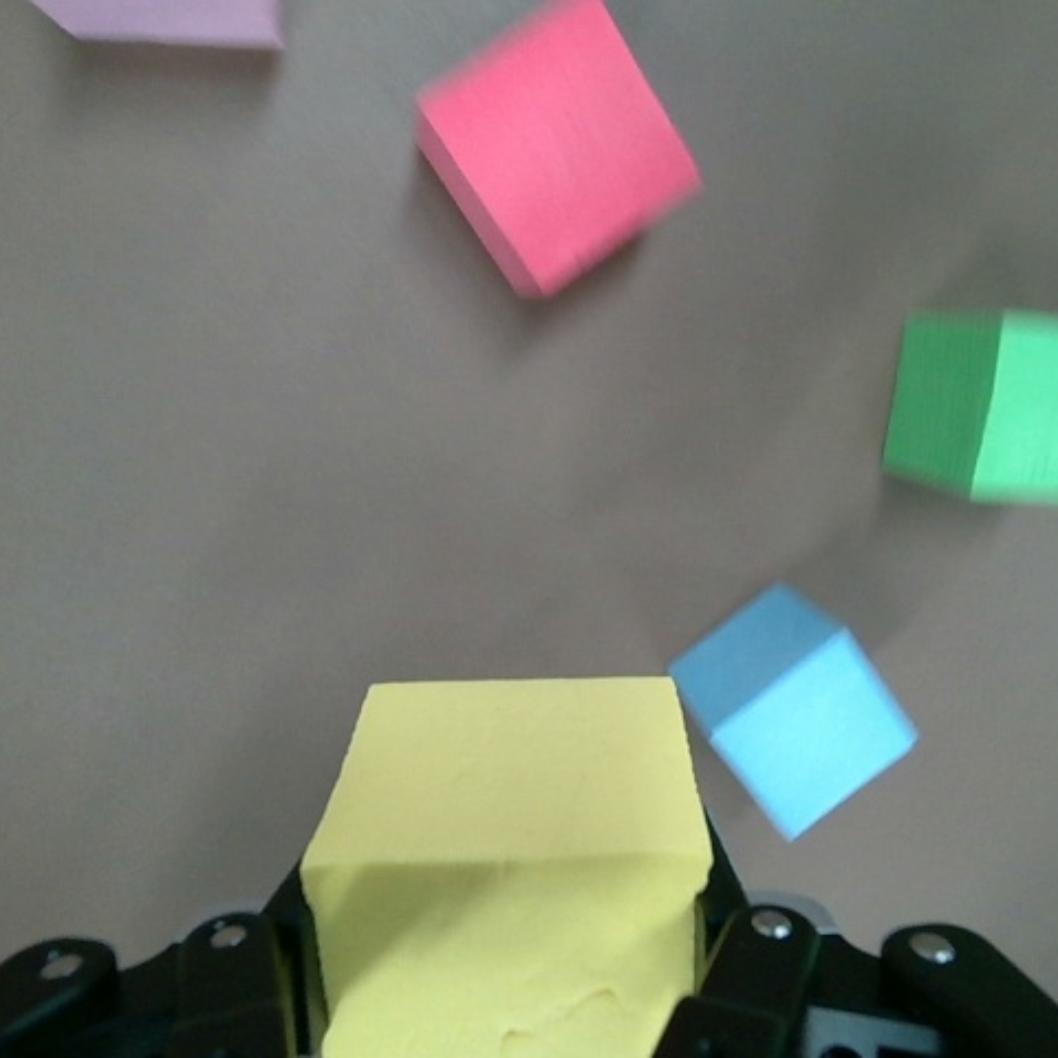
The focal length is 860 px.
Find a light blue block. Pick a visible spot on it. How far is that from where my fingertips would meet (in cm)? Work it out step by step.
Where the fingertips would meet: pixel (520, 843), depth ≈ 16.4 cm
Light blue block: pixel (792, 710), depth ≈ 30.7 cm
Ahead = object depth − fingertip depth = 30.7 − 16.4 = 14.3 cm
Right of the fingertips ≈ 8.9 cm
Down from the fingertips ≈ 0.4 cm
Distance = √(ahead² + right² + down²) = √(14.3² + 8.9² + 0.4²) = 16.8 cm
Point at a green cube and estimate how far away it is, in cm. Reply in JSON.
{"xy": [1019, 408], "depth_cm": 29.3}
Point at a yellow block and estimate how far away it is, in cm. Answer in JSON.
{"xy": [505, 847], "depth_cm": 12.0}
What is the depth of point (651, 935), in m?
0.120
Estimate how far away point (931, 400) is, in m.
0.324
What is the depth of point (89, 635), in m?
0.311
